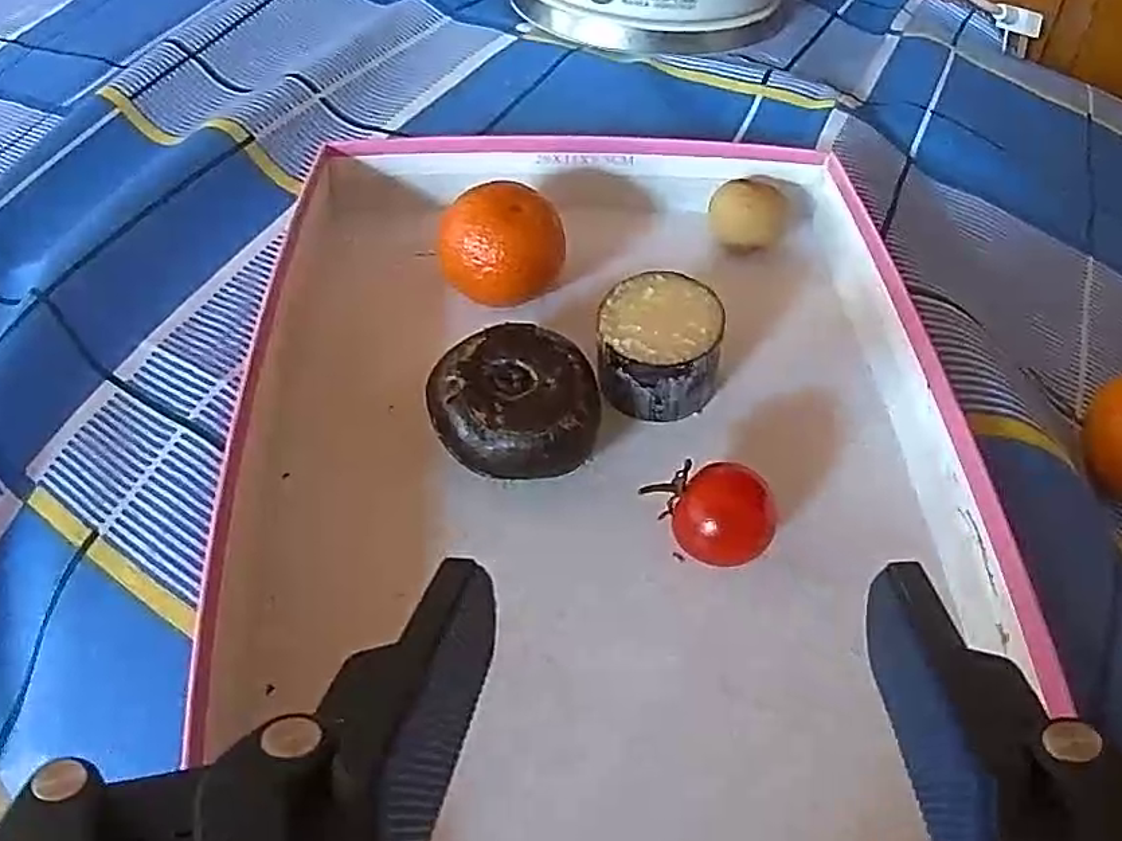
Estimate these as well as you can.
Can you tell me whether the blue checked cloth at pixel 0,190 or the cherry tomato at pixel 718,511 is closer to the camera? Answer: cherry tomato
